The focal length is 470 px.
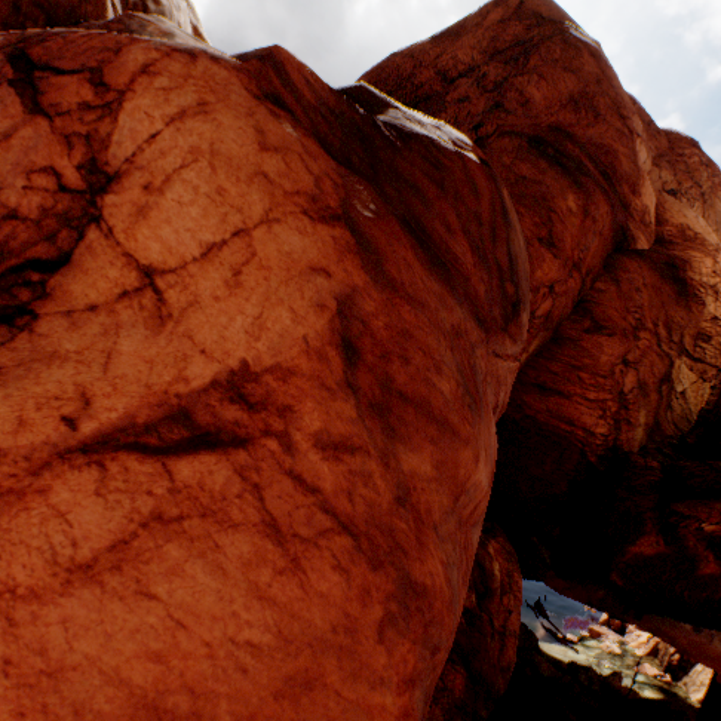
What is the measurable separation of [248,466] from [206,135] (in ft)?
17.4

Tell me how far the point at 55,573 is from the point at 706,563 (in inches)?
671

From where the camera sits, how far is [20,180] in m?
7.78

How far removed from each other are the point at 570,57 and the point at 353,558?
25.6m

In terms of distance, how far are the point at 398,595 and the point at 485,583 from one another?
975 centimetres

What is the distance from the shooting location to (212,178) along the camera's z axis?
7.88m

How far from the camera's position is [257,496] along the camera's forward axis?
654cm

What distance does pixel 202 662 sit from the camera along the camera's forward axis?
564 centimetres

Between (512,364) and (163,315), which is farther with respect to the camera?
(512,364)

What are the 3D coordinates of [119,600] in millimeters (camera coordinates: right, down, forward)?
(-2790, 2811, 5524)

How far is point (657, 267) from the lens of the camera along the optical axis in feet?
68.6

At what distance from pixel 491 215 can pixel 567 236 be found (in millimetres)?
8208

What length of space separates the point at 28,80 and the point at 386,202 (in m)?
6.10

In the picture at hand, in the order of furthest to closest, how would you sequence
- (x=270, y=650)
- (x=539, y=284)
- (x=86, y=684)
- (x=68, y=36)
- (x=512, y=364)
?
(x=539, y=284) > (x=512, y=364) > (x=68, y=36) > (x=270, y=650) > (x=86, y=684)

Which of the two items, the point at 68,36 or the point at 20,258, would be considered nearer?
the point at 20,258

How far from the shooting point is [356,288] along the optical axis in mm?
8078

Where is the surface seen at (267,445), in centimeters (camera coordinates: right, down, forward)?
(-130, 124, 680)

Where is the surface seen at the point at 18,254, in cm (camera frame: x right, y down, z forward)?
(-485, -146, 739)

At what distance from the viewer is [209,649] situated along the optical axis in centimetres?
571

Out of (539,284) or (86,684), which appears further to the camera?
(539,284)

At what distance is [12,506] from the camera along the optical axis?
552 cm

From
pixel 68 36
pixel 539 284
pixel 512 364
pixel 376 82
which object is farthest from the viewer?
pixel 376 82

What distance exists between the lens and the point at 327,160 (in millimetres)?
9074
